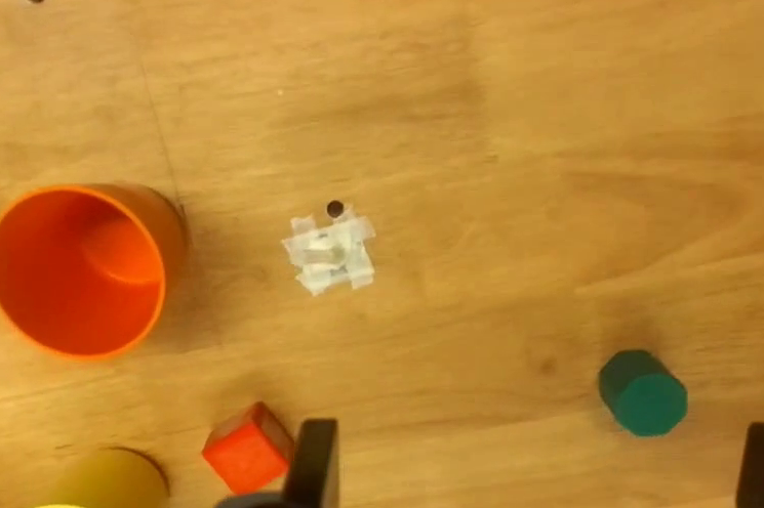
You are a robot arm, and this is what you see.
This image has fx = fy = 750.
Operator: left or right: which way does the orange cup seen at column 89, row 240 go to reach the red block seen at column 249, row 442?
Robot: right
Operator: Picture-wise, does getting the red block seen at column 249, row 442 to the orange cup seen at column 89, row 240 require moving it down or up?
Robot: up
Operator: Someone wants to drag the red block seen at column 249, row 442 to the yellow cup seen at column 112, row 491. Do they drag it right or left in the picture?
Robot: left
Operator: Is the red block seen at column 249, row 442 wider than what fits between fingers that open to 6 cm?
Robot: no
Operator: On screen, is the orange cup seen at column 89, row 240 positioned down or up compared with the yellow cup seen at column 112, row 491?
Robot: up
